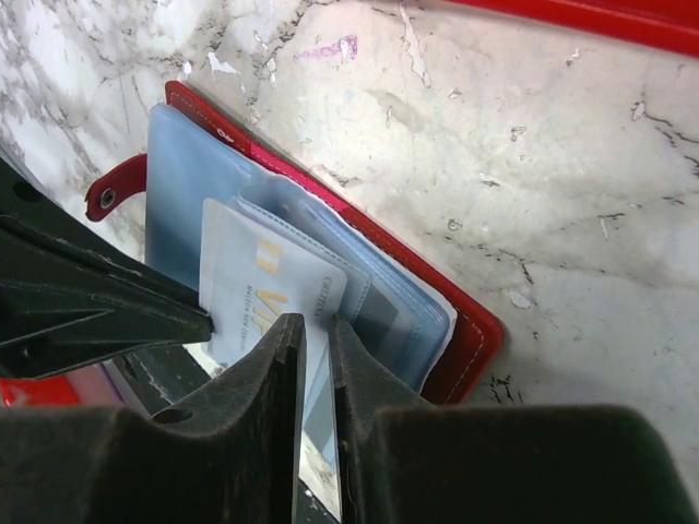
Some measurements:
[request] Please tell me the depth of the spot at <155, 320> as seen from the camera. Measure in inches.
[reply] approximately 6.9 inches
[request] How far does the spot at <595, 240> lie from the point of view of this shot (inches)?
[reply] approximately 3.7 inches
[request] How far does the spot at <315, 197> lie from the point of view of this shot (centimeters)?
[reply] approximately 14.6 centimeters
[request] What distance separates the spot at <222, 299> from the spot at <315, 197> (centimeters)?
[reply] approximately 5.8 centimeters
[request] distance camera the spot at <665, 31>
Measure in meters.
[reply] approximately 0.076 meters
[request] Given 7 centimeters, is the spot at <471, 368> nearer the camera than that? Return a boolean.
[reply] false
